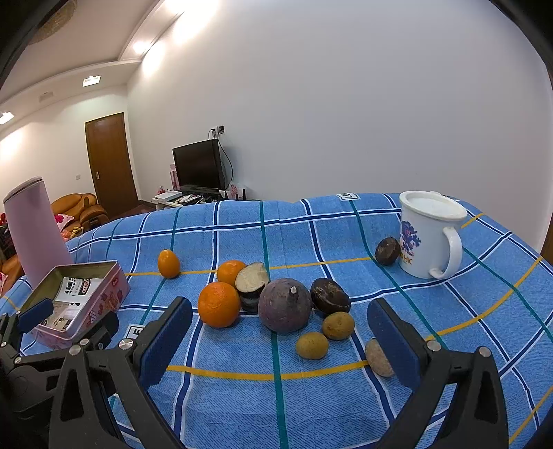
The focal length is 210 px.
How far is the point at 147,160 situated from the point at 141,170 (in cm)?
43.9

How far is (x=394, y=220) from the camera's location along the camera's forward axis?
12.73 inches

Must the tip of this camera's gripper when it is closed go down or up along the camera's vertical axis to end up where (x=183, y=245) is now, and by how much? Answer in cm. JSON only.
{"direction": "up", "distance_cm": 2.4}

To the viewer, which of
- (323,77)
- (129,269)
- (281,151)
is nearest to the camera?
(129,269)

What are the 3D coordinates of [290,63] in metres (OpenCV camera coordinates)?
(0.079, -1.155, 1.048)

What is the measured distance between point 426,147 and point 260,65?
1247 mm

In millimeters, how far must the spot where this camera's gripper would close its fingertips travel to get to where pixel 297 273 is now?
150

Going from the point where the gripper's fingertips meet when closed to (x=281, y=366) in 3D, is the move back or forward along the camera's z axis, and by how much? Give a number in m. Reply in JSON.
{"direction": "forward", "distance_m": 0.030}

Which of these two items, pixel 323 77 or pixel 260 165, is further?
pixel 260 165

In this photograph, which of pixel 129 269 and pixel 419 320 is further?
pixel 129 269

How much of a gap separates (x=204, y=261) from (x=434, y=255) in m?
0.327

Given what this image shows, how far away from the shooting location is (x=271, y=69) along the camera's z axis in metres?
1.143

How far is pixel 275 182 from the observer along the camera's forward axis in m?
1.550

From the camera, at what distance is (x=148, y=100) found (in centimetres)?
224.6

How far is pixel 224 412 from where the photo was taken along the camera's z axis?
116 millimetres

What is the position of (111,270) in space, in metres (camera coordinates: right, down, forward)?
(-0.232, 0.045, 0.226)

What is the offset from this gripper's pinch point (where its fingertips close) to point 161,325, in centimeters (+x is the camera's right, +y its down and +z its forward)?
(-5.0, 0.0, -5.5)

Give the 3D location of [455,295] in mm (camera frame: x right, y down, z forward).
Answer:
(224, 74, 193)

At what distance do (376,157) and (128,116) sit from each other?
4.513 meters

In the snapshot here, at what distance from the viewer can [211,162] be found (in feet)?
5.549

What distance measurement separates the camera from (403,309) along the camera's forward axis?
19.2 cm

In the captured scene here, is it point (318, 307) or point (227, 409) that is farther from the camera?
point (318, 307)

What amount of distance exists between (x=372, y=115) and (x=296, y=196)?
768 mm

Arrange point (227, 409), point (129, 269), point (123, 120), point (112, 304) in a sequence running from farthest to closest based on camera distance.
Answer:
point (123, 120)
point (129, 269)
point (112, 304)
point (227, 409)

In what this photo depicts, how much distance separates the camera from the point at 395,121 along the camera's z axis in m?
0.891

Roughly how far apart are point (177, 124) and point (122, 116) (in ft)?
8.003

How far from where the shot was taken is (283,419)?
112 millimetres
